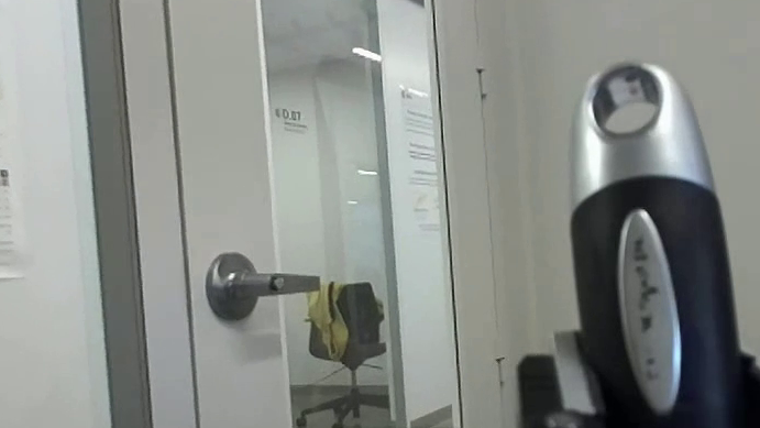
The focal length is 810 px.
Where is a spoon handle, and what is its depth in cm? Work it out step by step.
Position in the image: (654, 306)
Edges: (581, 329), (734, 310)
Apparent size = √((734 - 581)² + (329 - 310)²) = 154 px
Actual size ≈ 2.8 cm
Distance = focal length · actual size / apparent size = 810 · 2.8 / 154 = 14.7 cm
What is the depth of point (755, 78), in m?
1.75
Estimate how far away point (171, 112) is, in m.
1.07
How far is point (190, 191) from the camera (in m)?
1.08
